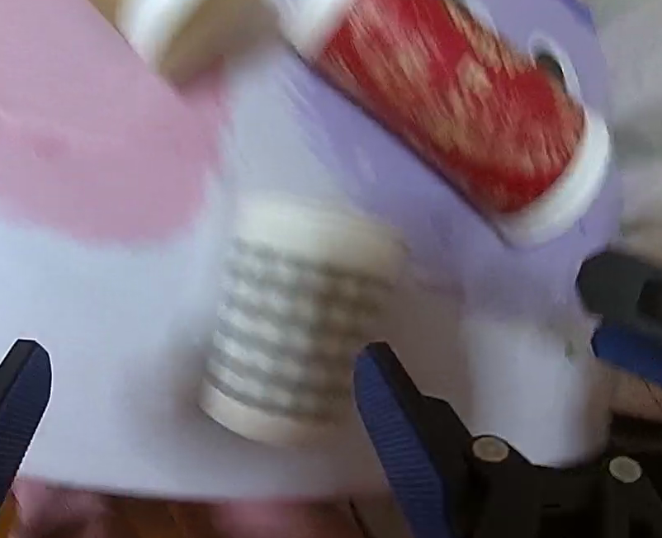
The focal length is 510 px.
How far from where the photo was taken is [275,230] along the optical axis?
0.615ft

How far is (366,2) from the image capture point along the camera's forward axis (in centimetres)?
20.7

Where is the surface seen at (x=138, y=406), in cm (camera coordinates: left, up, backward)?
(8.6, -6.6, -21.8)

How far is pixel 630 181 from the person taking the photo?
410mm

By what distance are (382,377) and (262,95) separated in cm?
18.8

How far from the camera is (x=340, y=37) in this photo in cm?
21.6

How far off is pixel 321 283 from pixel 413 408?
0.289ft

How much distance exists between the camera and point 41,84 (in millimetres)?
202

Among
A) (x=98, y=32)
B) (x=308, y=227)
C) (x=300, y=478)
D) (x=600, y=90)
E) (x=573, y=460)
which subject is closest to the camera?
(x=308, y=227)

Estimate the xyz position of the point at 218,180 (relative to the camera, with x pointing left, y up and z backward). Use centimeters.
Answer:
(5.5, 4.3, -24.1)

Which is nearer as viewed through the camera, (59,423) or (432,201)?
(59,423)

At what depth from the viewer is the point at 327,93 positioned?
0.897ft

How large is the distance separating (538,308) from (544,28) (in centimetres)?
24.4

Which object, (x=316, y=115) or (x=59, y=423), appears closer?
(x=59, y=423)

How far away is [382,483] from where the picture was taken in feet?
0.919

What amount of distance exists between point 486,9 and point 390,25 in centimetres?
20.1

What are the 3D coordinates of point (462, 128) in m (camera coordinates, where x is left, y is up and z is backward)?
(-0.065, 0.064, -0.231)

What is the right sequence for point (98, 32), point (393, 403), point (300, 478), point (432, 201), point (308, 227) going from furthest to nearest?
point (432, 201)
point (300, 478)
point (98, 32)
point (308, 227)
point (393, 403)

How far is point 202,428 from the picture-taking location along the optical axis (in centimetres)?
23.2

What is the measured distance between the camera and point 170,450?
22.4 cm

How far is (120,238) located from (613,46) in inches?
19.45

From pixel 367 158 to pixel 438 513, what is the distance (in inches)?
8.94

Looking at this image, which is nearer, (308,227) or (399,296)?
(308,227)
